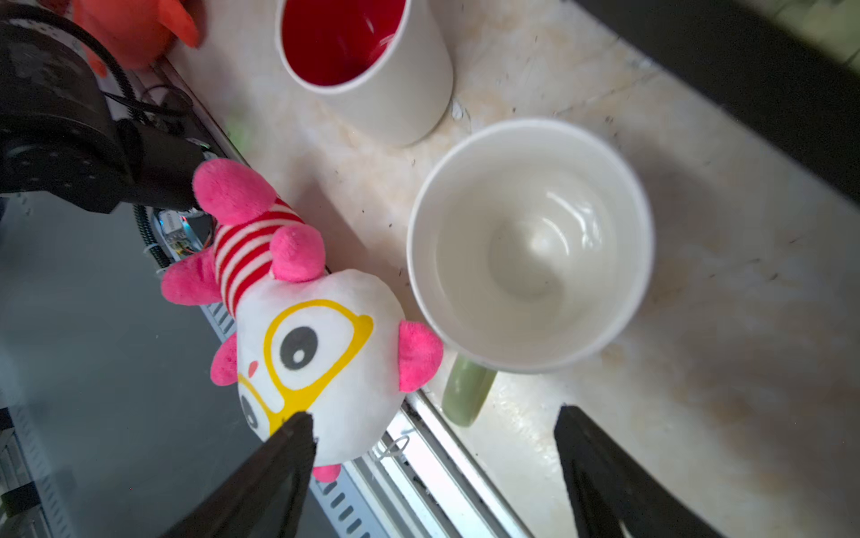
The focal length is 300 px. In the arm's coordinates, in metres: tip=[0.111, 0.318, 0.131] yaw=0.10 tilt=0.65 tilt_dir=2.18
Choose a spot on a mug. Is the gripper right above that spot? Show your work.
Mug: pixel (530, 241)
Where the gripper would land: (492, 357)
Error right in the image ~ 0.027 m
Error up in the image ~ 0.072 m
Image right, in the arm's axes = (cos(yaw), sin(yaw)) = (cos(0.10), sin(0.10)) = (0.995, 0.100)
Image up, in the arm's axes = (-sin(yaw), cos(yaw)) = (-0.100, 0.995)
Move = error right * image right + error up * image up = 0.027 * (0.995, 0.100) + 0.072 * (-0.100, 0.995) = (0.020, 0.074) m
New position = tip + move = (0.111, 0.318) + (0.020, 0.074) = (0.131, 0.392) m
Length of the move = sqrt(0.020**2 + 0.074**2) = 0.077 m
Lined up (within 0.02 m)? 0.077 >= 0.02, so no
